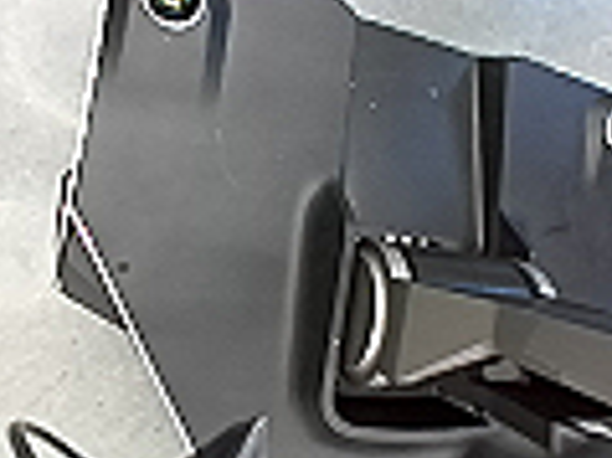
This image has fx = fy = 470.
Query: Please report the distance between the lens and the spot at pixel (342,218). (Unit: millimeters)
Result: ~404 millimetres
Query: The spot at pixel (419,100) vs the spot at pixel (172,347): is the first one farther from the camera?
Result: yes
Query: Tell me the distance between the spot at pixel (542,414) and the spot at pixel (172,347). (Unit: millimeters)
Result: ~272 millimetres
Query: Let me know the depth of the spot at pixel (110,33). (Unit: millimeters)
Result: ~390 millimetres
Query: Distance from camera: which is greater, the spot at pixel (213,295) or the spot at pixel (542,414)?
Result: the spot at pixel (213,295)
